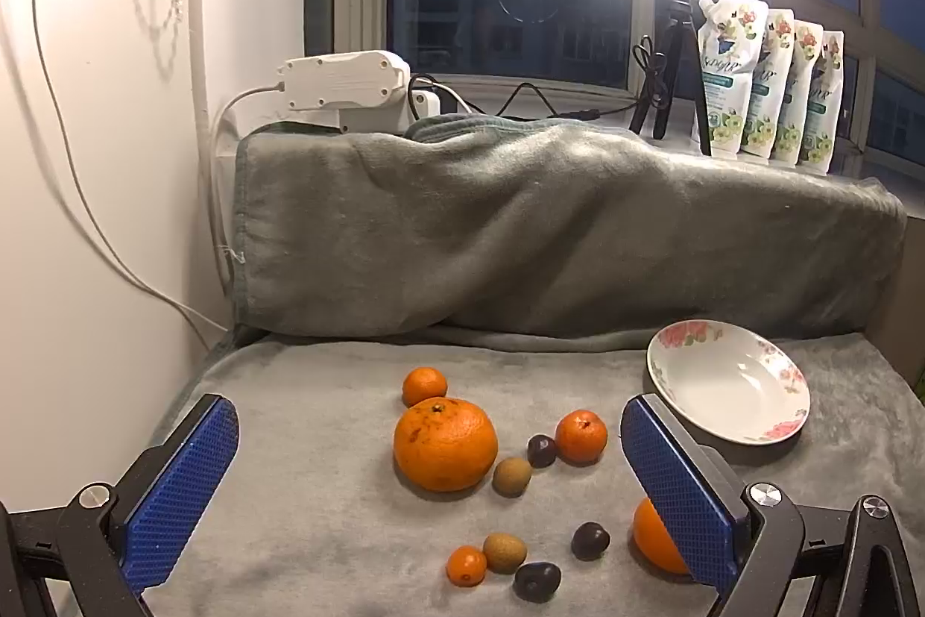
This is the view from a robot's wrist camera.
Operator: Could a parallel gripper set to 4.3 cm close around the large orange near (445, 444)?
Robot: no
Operator: Hey, which is nearer the camera, the tan round fruit near (503, 547) or the flowered plate near (722, 376)?
Robot: Should be the tan round fruit.
Operator: What depth would a depth sensor at the camera report for the large orange near (445, 444)? Give it in centimeters.
Robot: I'd say 28.2 cm.
